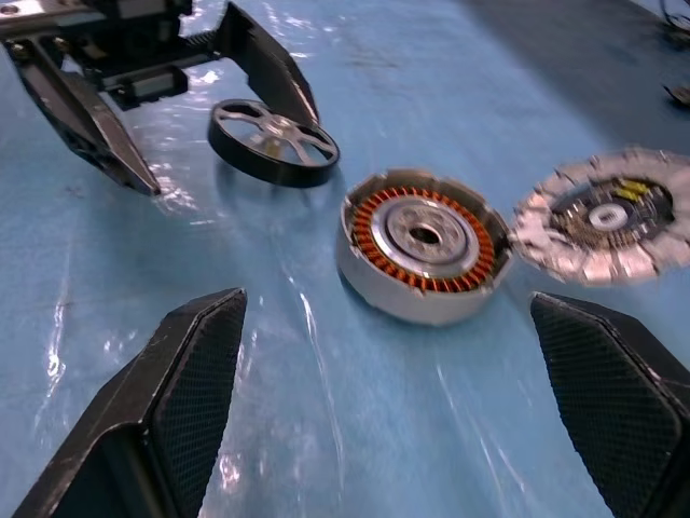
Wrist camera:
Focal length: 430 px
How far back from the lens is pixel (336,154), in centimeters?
28.0

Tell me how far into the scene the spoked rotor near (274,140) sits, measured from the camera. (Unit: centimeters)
25.9

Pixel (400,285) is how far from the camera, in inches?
8.0

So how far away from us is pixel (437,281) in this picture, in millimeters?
210

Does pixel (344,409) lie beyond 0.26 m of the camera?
No

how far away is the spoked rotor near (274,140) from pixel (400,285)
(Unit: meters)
0.122

